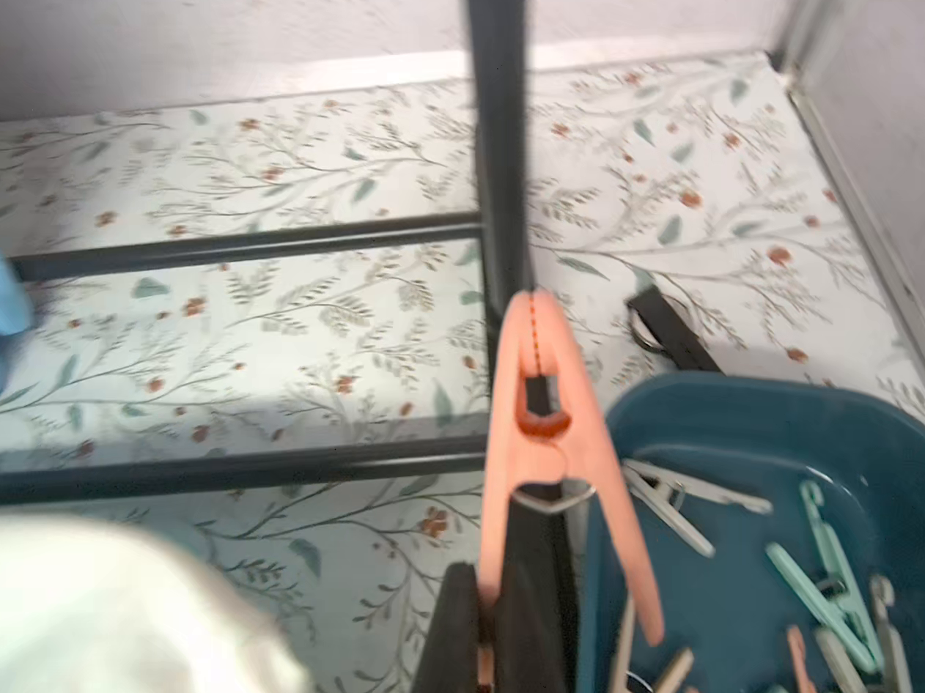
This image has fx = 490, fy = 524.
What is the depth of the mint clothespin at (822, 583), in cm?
24.5
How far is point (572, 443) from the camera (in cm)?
10.2
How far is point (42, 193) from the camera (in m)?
0.45
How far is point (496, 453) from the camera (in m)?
0.10
